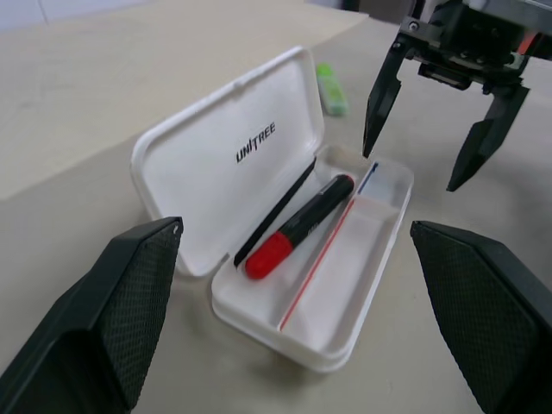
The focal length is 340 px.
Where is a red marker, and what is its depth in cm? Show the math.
Position in the image: (298, 226)
Endpoints: (290, 217), (307, 235)
Span in pixels = sqrt((307 - 290)**2 + (235 - 217)**2) = 25 px
Physical span ~ 1.4 cm
Distance = focal length * physical span / span in pixels = 340 * 1.4 / 25 = 19.0 cm
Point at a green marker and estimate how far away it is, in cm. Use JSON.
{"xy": [331, 87], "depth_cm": 36.3}
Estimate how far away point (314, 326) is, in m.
0.161
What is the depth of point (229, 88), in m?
0.162
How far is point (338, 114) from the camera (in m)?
0.332
